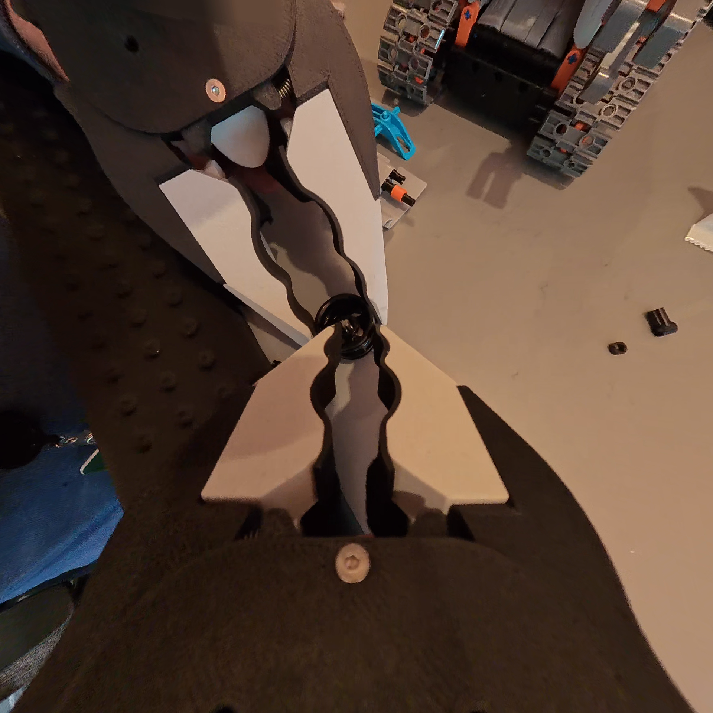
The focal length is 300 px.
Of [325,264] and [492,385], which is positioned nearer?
[492,385]

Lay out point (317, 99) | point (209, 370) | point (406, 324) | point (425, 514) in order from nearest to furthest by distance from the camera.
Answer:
point (425, 514)
point (317, 99)
point (209, 370)
point (406, 324)

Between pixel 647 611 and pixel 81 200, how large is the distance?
393 mm

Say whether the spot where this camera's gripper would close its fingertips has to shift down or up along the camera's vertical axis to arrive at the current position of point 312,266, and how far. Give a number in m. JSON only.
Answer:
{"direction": "up", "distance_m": 0.045}

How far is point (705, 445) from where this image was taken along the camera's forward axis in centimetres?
16.5

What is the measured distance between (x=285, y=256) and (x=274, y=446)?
156 millimetres

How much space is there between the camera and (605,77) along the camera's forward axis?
0.396 ft

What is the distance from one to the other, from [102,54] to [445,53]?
20.7 centimetres

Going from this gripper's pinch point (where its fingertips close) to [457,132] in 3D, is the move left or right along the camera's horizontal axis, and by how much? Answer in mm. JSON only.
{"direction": "right", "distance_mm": 73}

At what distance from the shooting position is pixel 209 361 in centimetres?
16.5

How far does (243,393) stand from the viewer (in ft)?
0.296

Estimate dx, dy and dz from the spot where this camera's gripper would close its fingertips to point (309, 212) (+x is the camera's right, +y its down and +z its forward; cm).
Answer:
(-3.3, -8.5, 5.4)

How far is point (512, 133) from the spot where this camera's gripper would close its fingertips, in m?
0.194

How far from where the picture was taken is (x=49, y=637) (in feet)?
1.845

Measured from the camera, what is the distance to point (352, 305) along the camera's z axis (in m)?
0.159

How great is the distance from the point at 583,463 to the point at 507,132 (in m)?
0.227

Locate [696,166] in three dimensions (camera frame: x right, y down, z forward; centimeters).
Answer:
(23.1, -12.9, 20.3)

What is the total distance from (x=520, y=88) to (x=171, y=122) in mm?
205

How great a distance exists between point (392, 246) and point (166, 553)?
190 mm

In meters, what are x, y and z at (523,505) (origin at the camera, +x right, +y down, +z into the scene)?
(0.035, 0.031, 0.062)

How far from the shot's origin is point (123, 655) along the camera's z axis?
0.040 m

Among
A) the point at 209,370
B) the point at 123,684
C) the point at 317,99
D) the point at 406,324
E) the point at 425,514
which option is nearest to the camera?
the point at 123,684

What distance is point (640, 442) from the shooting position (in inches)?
6.57

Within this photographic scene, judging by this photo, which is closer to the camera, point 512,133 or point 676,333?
point 676,333

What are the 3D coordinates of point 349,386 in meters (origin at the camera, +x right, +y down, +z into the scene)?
(-0.004, 0.018, 0.179)

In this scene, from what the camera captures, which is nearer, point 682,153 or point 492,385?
point 492,385

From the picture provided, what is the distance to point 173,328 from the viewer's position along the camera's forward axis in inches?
6.69
